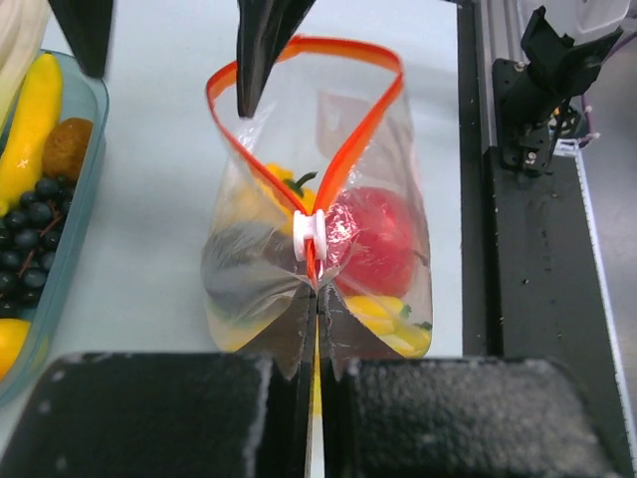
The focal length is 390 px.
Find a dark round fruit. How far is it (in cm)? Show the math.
Position in the image: (41, 214)
Edge pixels: (40, 202), (40, 227)
Size in pixels = 227 - 202 = 25 px
Physical size: about 2.2 cm
Depth = focal length * physical size / size in pixels = 390 * 2.2 / 25 = 34.3 cm
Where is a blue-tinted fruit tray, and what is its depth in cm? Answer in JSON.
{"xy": [85, 94], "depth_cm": 38.5}
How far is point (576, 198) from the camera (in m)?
0.483
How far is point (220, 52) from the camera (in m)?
0.519
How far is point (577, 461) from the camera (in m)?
0.029
